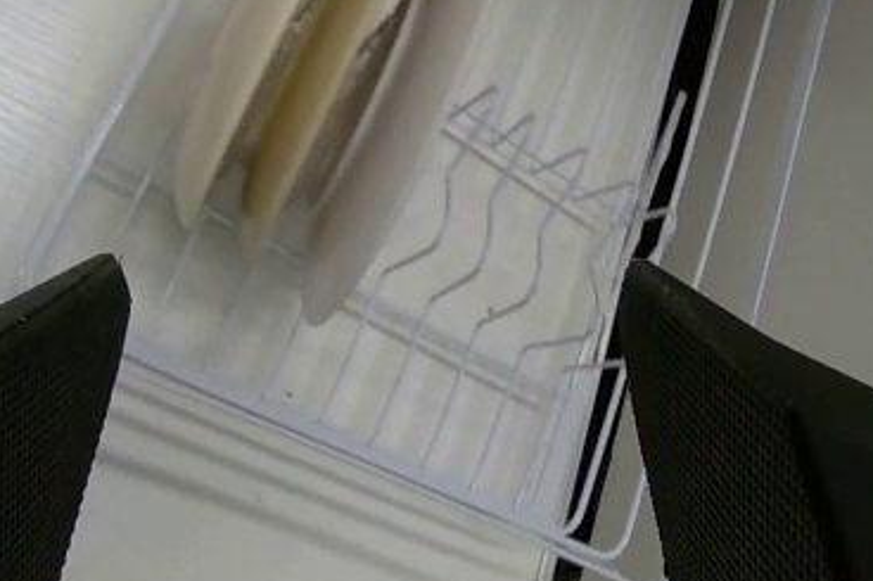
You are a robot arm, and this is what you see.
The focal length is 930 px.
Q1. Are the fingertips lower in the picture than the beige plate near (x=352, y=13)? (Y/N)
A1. Y.

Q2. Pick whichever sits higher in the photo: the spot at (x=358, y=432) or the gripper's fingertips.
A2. The gripper's fingertips are higher in the photo.

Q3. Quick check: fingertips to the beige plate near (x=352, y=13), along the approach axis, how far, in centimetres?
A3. Approximately 15.8 cm.

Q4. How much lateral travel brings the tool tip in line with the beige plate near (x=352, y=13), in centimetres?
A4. Should be 1.5 cm left.

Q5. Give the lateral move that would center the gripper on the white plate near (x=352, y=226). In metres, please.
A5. For the white plate near (x=352, y=226): 0.015 m left.

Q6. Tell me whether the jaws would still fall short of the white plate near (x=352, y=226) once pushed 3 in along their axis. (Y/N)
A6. Y

